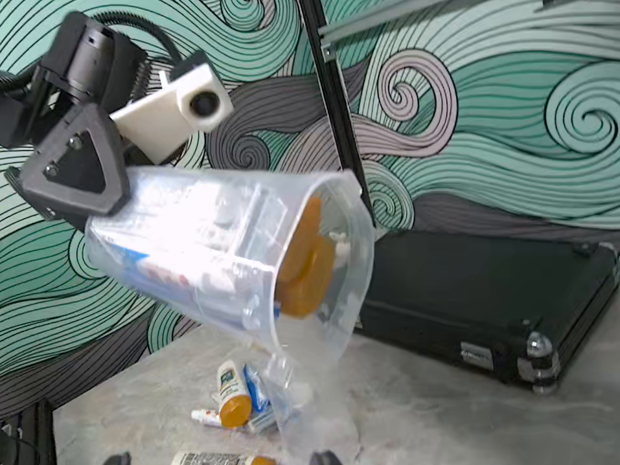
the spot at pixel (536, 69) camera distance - 63.9cm
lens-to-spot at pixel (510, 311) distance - 52.9cm
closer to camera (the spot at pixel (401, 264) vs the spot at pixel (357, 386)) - the spot at pixel (357, 386)
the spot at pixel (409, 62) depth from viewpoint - 77.2cm
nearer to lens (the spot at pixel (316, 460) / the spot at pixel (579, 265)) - the spot at pixel (316, 460)
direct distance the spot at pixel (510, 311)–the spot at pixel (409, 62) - 42.1cm
